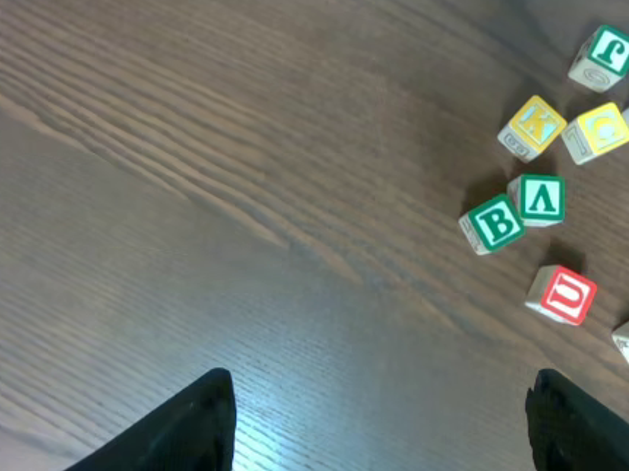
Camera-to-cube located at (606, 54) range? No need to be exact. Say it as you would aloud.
three hundred twenty-eight millimetres

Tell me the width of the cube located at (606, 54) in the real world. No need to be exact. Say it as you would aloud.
thirty-four millimetres

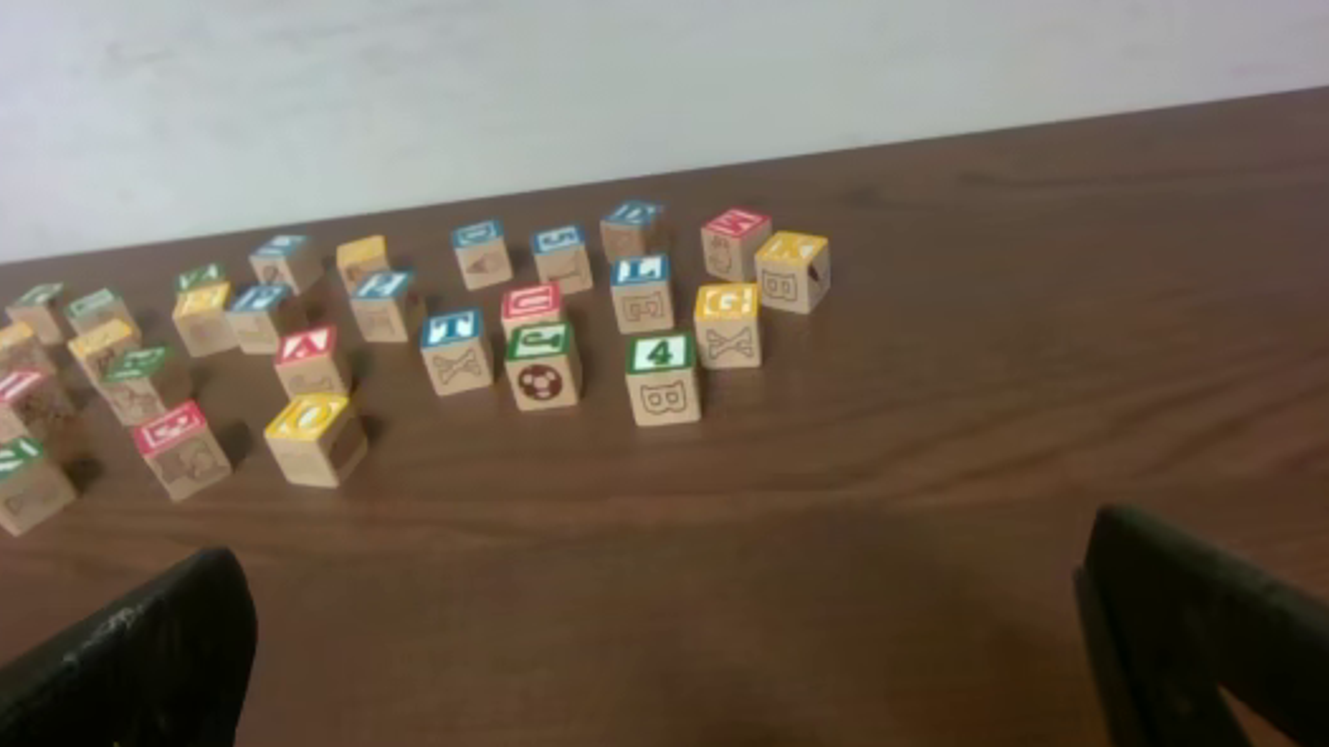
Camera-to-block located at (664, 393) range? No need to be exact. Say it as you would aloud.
three hundred sixty-nine millimetres

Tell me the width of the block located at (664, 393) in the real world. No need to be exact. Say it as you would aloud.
thirty millimetres

